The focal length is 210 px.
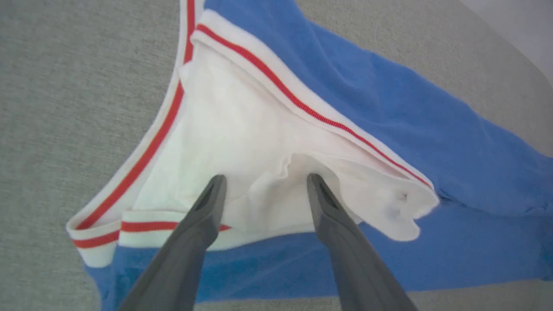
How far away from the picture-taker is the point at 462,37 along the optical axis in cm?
25.2

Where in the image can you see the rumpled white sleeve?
(242, 142)

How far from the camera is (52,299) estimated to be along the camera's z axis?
0.300 ft

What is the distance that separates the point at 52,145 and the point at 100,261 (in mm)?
60

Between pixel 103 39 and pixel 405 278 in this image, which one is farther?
pixel 405 278

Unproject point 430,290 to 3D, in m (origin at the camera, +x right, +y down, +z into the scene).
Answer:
(0.138, 0.125, 0.181)

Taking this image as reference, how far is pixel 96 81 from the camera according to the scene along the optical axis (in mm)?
107

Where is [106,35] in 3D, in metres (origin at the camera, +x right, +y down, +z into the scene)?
(-0.093, -0.063, 0.112)

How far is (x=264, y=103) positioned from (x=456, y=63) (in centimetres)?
24.1

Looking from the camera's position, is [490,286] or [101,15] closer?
[101,15]

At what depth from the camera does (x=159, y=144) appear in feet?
0.36

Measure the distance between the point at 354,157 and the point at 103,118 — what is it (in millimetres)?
139

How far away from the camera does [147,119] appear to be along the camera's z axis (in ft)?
0.37

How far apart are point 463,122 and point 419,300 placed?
0.17 meters

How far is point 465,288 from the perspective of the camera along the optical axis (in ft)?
0.64

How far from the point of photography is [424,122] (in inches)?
6.95

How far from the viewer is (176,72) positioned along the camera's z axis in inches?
4.69
